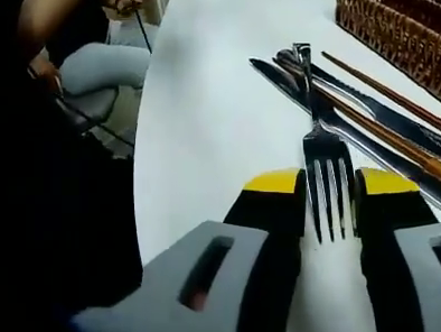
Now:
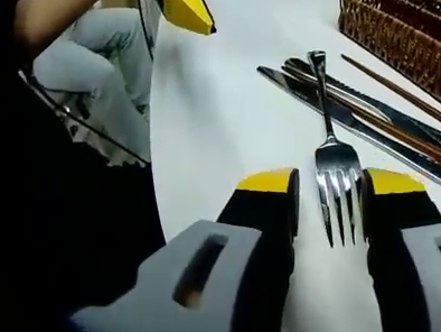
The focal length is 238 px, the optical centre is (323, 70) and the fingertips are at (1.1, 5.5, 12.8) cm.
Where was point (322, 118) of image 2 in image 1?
[309, 115]
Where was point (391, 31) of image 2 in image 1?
[383, 21]
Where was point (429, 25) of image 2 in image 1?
[430, 14]
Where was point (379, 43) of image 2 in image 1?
[374, 34]
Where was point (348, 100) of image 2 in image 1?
[335, 95]
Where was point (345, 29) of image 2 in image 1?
[341, 21]
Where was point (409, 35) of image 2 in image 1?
[400, 24]
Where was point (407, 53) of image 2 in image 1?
[401, 43]
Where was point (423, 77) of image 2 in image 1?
[418, 70]
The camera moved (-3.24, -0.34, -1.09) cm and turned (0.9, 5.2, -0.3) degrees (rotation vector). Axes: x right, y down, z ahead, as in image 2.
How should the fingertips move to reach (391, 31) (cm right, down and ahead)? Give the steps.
Match in image 1: (383, 21)
Lens distortion: small
Corrected for the turn = (383, 21) rotated by (-0.9, -5.2, 0.3) degrees = (361, 26)
Parallax in x = 361 - 391 = -30 px
Pixels from centre = 361 - 323 = 38 px
Depth = (focal length * move right - pixels from centre * move ahead) / parallax = (238 * (-3.24) - 38 * (-1.09)) / (-30) = (-771.12 - (-41.42)) / (-30) = -729.7 / (-30) = 24.3 cm
Right of the camera ≈ 7.2 cm
Down from the camera ≈ -4.1 cm
Offset = (right, down, depth) - fingertips = (7.2, -4.1, 24.3) - (1.1, 5.5, 12.8) = (6.1, -9.6, 11.5) cm
Between the fingers? no
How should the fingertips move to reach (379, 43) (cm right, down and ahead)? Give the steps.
Match in image 1: (374, 34)
Lens distortion: small
Corrected for the turn = (374, 34) rotated by (-0.9, -5.2, 0.3) degrees = (352, 39)
Parallax in x = 352 - 379 = -27 px
Pixels from centre = 352 - 323 = 29 px
Depth = (focal length * move right - pixels from centre * move ahead) / parallax = (238 * (-3.24) - 29 * (-1.09)) / (-27) = (-771.12 - (-31.61)) / (-27) = -739.51 / (-27) = 27.4 cm
Right of the camera ≈ 6.6 cm
Down from the camera ≈ -3.2 cm
Offset = (right, down, depth) - fingertips = (6.6, -3.2, 27.4) - (1.1, 5.5, 12.8) = (5.5, -8.7, 14.6) cm
Between the fingers? no
